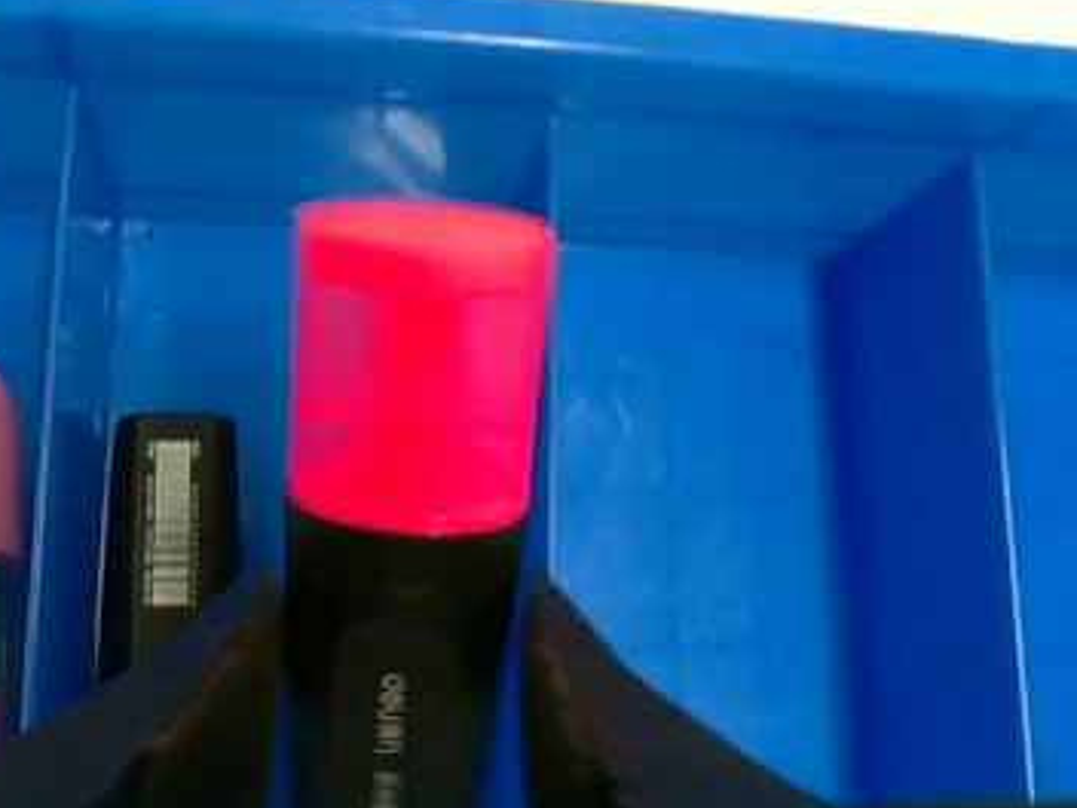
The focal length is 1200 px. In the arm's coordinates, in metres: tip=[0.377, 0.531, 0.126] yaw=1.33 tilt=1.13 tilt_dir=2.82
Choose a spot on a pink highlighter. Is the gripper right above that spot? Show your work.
Pink highlighter: at (423, 295)
Where the gripper would land: (396, 598)
Offset right in the image ~ -0.002 m
Offset up in the image ~ 0.025 m
Image right, in the arm's axes = (cos(yaw), sin(yaw)) = (cos(1.33), sin(1.33)) = (0.238, 0.971)
Image up, in the arm's axes = (-sin(yaw), cos(yaw)) = (-0.971, 0.238)
Move = offset right * image right + offset up * image up = -0.002 * (0.238, 0.971) + 0.025 * (-0.971, 0.238) = (-0.025, 0.004) m
New position = tip + move = (0.377, 0.531) + (-0.025, 0.004) = (0.352, 0.535) m
Length of the move = sqrt((-0.025)**2 + 0.004**2) = 0.025 m
Lined up (within 0.02 m)? 0.025 >= 0.02, so no
